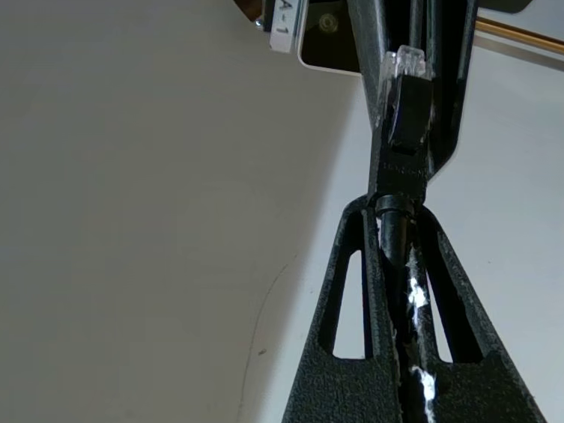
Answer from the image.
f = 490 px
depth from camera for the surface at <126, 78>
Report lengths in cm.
Estimated at 53.8 cm.

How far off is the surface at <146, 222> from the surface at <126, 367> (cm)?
Looks like 13.4 cm.

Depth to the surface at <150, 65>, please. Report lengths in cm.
Estimated at 54.4 cm.

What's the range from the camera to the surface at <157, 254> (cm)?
Looks like 47.4 cm.

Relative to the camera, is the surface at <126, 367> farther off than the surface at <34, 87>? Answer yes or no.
no

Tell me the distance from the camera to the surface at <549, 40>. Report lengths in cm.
Around 49.0 cm.

